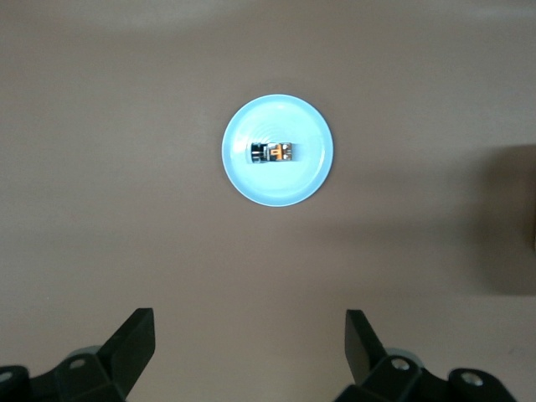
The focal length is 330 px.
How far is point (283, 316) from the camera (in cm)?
60.3
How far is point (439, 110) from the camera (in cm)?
52.7
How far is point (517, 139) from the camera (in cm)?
52.1
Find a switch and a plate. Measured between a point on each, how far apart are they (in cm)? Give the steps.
Switch: pixel (273, 152), depth ≈ 53.2 cm
Plate: pixel (278, 186), depth ≈ 56.5 cm
Gap across the image ≈ 5.4 cm
Depth gap = 56.5 − 53.2 = 3.3 cm
Straight-line distance = √(gap across the image² + depth gap²) = √(5.4² + 3.3²) = 6.3 cm
